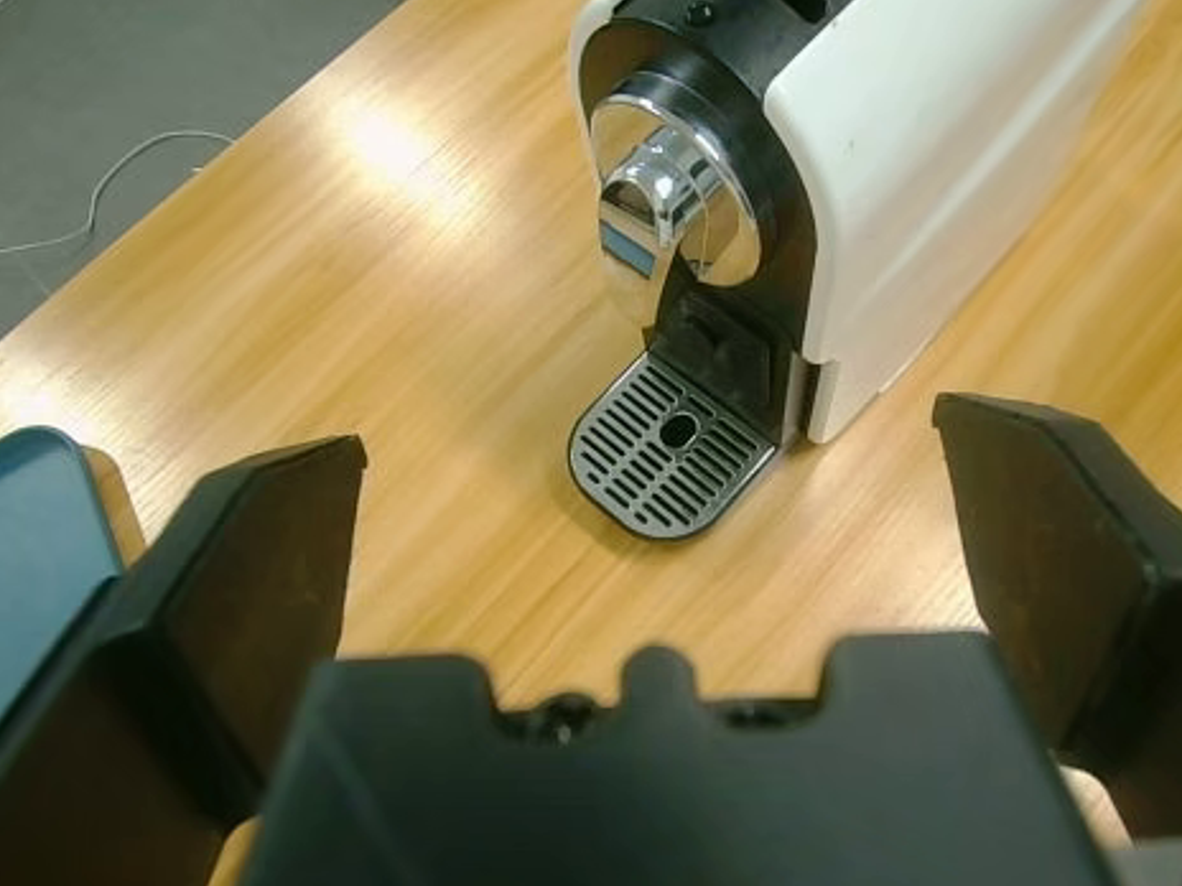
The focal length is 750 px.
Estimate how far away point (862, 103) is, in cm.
18.8
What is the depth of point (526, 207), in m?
0.445
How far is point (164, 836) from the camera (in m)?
0.078
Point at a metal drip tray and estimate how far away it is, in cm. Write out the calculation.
Pixel: (663, 454)
Edges: (597, 402), (727, 508)
Size in pixels = sqrt((727 - 597)^2 + (508 - 402)^2) = 168 px
Real size ≈ 8.2 cm
Distance from the camera = focal length * real size / size in pixels = 750 * 8.2 / 168 = 36.6 cm
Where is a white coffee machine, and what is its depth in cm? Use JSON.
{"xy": [839, 80], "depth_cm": 18.3}
